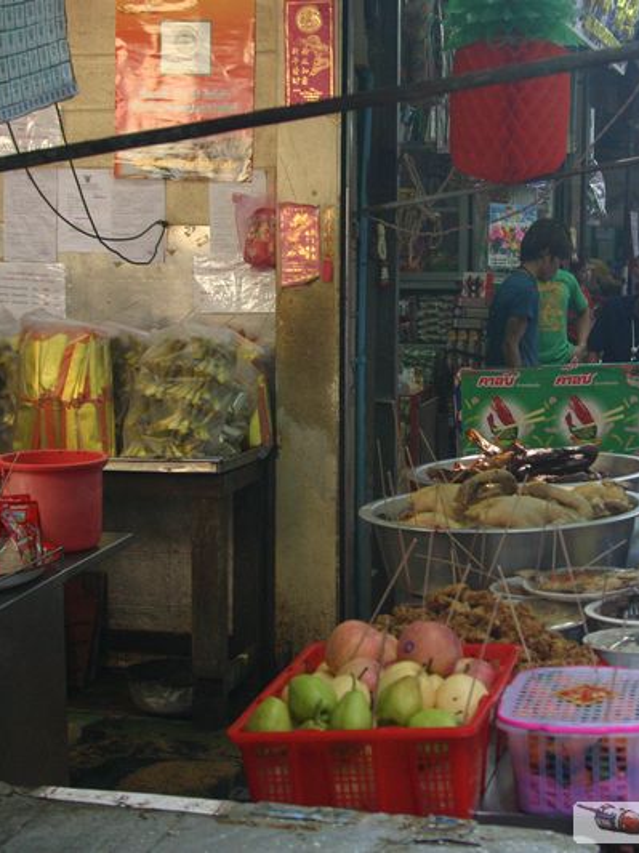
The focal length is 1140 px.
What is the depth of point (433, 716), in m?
2.51
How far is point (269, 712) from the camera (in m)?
2.58
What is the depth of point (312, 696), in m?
2.61
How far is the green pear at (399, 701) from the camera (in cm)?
256.4
